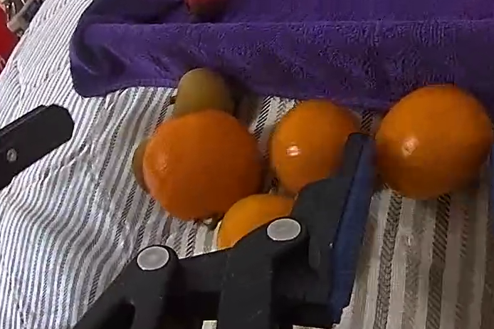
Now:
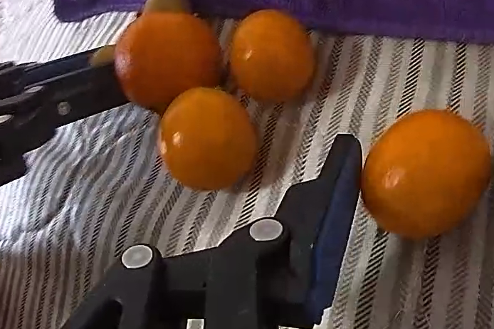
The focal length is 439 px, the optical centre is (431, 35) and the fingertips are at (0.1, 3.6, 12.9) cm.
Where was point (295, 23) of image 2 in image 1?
[359, 115]
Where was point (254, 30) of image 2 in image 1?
[305, 125]
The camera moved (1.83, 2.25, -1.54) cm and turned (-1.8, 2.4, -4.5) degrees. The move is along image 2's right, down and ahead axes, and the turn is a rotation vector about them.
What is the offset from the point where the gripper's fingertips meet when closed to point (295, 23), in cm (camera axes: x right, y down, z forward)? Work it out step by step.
Same point in image 1: (359, 115)
Lens distortion: small
With the camera's turn undone = (359, 115) rotated by (1.8, -2.4, 4.5) degrees = (335, 95)
Shift in y = 95 - 23 = 72 px
Pixels from centre = 95 - 35 = 60 px
Depth = (focal length * move down - pixels from centre * move ahead) / shift = (439 * 2.25 - 60 * (-1.54)) / 72 = (987.75 - (-92.4)) / 72 = 1080.15 / 72 = 15.0 cm
Right of the camera ~ -4.8 cm
Down from the camera ~ -0.4 cm
Offset = (right, down, depth) - fingertips = (-4.8, -0.4, 15.0) - (0.1, 3.6, 12.9) = (-4.9, -4.0, 2.1) cm
Is that point where the fingertips would close? no
